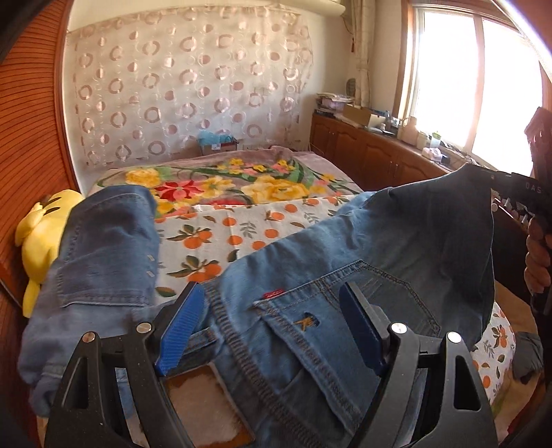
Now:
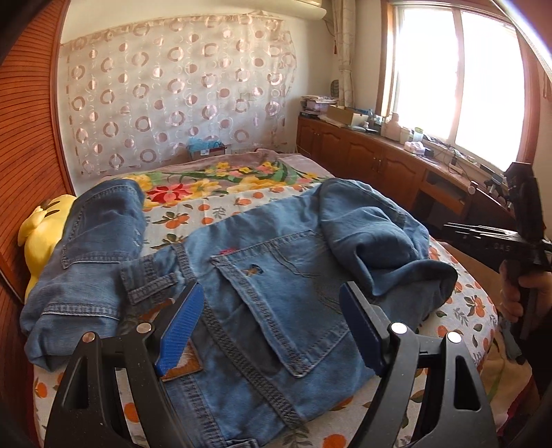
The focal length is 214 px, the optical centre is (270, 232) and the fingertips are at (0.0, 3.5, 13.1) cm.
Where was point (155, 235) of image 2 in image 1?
[172, 257]
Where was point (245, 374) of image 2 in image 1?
[304, 442]
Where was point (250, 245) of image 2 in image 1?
[298, 284]
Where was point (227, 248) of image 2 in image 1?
[272, 290]
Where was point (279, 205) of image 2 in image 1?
[325, 229]
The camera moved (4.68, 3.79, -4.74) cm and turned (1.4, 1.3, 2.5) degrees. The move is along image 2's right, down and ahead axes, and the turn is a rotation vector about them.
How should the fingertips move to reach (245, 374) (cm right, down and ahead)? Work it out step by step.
Match in image 1: (304, 442)
Lens distortion: too large to triangulate
Depth by eye ≈ 14.3 cm
Right of the camera ≈ -2.0 cm
Down from the camera ≈ 11.4 cm
Offset = (right, down, depth) − fingertips = (-2.0, 11.4, 14.3) − (0.0, 3.5, 13.1) = (-2.0, 7.9, 1.2) cm
Between the fingers? no
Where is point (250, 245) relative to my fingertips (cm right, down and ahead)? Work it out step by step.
Match in image 1: (298, 284)
Lens distortion: small
Corrected for the turn = (298, 284) rotated by (-1.4, -1.3, -2.5) degrees = (296, 288)
Shift in x = 296 − 250 = 46 px
Pixels from centre = 296 − 270 = 26 px
Depth = (focal length × move right − pixels from centre × move ahead) / shift = (214 × 4.68 − 26 × (-4.74)) / 46 = (1001.52 − (-123.24)) / 46 = 1124.76 / 46 = 24.5 cm
Right of the camera = (x − centre x) × depth / focal length = (250 − 270) × 24.5 / 214 = -2.3 cm
Down from the camera = (y − centre y) × depth / focal length = (245 − 232) × 24.5 / 214 = 1.5 cm
Offset = (right, down, depth) − fingertips = (-2.3, 1.5, 24.5) − (0.0, 3.5, 13.1) = (-2.3, -2.0, 11.4) cm
Between the fingers? no
